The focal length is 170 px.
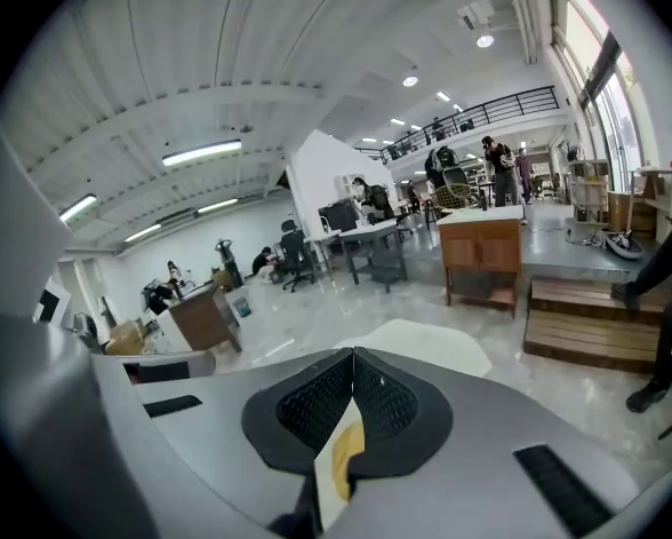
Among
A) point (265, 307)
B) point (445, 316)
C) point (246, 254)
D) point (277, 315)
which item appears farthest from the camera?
point (246, 254)

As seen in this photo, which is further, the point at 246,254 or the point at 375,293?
the point at 246,254

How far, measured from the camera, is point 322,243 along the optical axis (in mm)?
2841

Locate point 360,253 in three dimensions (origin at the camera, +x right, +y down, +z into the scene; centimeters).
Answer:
(35.5, -23.2, 245.9)

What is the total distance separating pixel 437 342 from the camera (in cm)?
49.3

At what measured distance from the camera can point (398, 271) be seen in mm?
1984

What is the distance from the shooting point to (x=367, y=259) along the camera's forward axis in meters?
2.581

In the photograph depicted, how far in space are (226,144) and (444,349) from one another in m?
3.108

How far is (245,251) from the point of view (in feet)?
17.070

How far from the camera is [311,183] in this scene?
348.7 cm

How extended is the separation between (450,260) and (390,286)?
960 millimetres

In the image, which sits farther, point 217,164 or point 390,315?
point 217,164

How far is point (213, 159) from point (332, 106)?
2.341m

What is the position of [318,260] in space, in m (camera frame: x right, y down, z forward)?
(-0.385, -0.197, 3.734)

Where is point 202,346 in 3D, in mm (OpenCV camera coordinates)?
(-1345, 763, 1446)

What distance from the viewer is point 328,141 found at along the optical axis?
400.5 cm

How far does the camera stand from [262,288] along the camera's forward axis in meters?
3.861

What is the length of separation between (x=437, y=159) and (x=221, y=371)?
341.8cm

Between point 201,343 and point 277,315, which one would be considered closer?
point 201,343

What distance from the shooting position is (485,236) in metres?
0.860

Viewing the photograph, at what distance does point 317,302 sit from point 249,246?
406.2cm

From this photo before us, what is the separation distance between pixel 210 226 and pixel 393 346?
19.734 feet

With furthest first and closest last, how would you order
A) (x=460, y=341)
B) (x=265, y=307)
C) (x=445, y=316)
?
(x=265, y=307), (x=445, y=316), (x=460, y=341)
